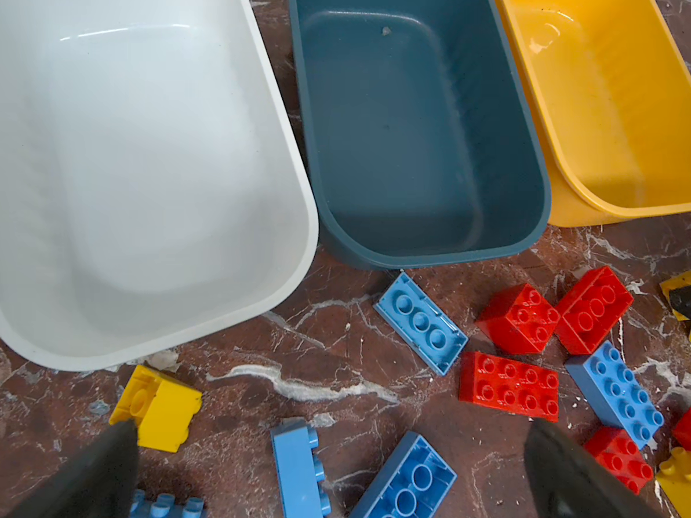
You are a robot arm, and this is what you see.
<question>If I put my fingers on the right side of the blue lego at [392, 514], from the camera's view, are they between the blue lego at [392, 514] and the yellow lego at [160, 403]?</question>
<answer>no</answer>
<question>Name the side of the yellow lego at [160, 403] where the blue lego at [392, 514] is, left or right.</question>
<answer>right</answer>
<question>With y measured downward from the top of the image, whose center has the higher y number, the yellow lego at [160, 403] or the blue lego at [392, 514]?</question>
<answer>the blue lego</answer>
